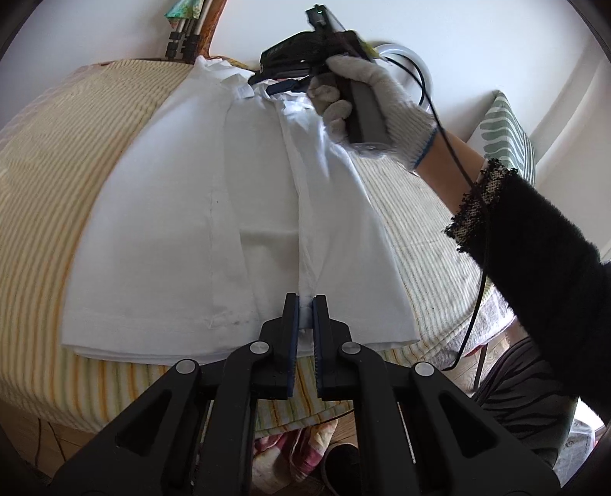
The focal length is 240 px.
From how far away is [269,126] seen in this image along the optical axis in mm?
244

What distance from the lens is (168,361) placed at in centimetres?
8.8

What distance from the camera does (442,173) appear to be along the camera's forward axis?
0.613 feet

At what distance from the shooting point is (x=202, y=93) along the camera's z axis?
226 millimetres

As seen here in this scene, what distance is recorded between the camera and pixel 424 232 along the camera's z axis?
25.5 centimetres

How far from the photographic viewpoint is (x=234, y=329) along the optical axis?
0.343 ft

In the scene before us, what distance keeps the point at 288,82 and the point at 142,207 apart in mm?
260

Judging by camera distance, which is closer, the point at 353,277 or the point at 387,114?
the point at 353,277

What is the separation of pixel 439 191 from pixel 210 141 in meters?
0.22

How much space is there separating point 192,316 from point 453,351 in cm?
20.9

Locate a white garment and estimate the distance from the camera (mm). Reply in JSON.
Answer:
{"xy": [181, 213], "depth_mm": 127}

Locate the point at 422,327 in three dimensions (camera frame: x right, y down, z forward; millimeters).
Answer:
(94, 64, 167)

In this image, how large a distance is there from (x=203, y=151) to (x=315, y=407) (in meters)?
0.20

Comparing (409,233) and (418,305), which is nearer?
(418,305)

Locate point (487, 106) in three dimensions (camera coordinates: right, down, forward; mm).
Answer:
(701, -539, 586)

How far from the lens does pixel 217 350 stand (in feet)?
0.32

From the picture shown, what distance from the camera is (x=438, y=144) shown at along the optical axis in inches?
7.02

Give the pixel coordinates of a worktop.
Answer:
[42,160]
